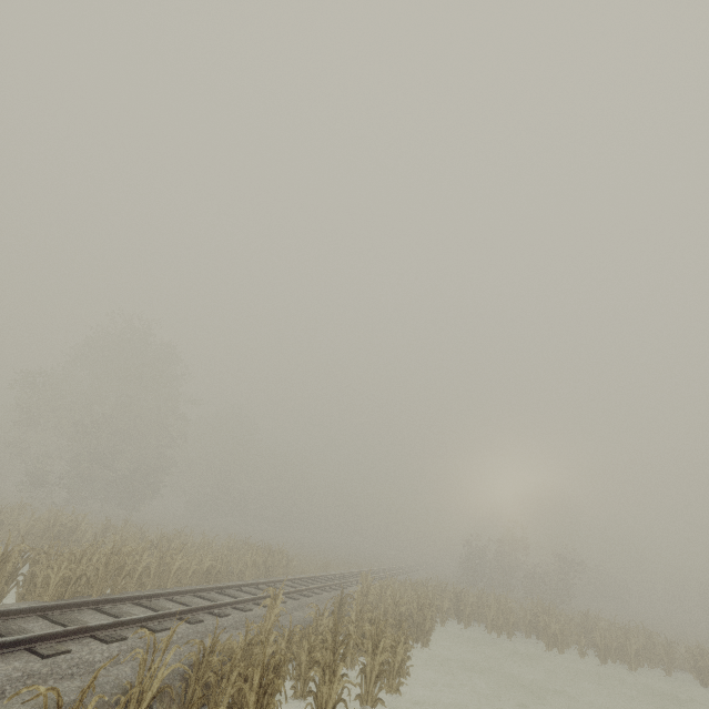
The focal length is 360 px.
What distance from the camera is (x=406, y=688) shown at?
1057 cm

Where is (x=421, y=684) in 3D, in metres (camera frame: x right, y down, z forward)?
(2.08, 10.39, 11.10)

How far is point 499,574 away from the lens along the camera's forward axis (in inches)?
1354

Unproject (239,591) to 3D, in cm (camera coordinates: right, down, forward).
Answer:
(-443, 916, 1356)

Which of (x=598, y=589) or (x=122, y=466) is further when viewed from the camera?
(x=598, y=589)

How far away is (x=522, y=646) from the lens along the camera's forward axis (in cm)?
1813

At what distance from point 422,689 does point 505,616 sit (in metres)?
10.8

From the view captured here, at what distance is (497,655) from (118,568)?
16.1m

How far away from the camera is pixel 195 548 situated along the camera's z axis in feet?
59.9

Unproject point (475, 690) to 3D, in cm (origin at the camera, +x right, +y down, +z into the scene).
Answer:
(391, 1097, 1150)

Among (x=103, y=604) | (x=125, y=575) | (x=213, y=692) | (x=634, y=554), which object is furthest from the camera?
(x=634, y=554)

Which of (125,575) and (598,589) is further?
(598,589)

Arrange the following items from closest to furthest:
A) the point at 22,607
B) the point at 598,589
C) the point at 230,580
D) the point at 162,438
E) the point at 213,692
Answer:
the point at 213,692, the point at 22,607, the point at 230,580, the point at 162,438, the point at 598,589

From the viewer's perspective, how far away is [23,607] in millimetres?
7269

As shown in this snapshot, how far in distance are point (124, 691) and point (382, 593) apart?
12466 millimetres

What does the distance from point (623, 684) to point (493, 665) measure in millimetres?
6394

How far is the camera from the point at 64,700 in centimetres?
523

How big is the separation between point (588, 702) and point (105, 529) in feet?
72.4
